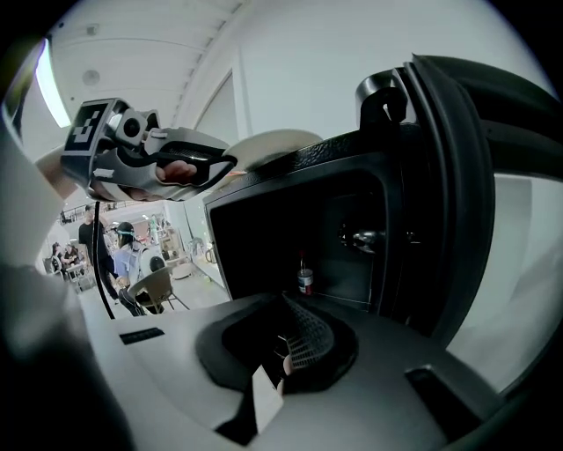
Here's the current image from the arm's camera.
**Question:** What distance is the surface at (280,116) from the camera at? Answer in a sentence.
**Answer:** From the lens, the surface at (280,116) is about 19.6 in away.

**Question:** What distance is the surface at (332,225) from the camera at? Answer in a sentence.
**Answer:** From the lens, the surface at (332,225) is about 16.3 in away.

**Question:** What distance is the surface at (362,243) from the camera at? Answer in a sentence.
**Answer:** From the lens, the surface at (362,243) is about 5.1 in away.

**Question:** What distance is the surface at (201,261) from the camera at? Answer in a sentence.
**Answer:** From the lens, the surface at (201,261) is about 78.5 in away.

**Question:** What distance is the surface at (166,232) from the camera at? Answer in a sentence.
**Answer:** From the lens, the surface at (166,232) is about 137.3 in away.

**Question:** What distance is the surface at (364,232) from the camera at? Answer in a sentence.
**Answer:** From the lens, the surface at (364,232) is about 5.2 in away.

